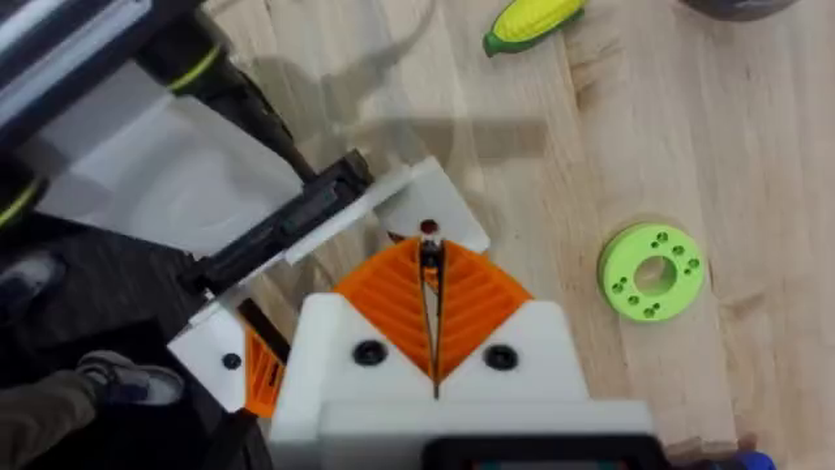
(1) What width must the gripper clear to close on the lime-green disc at [650, 295]? Answer in mm.
Solution: 88 mm
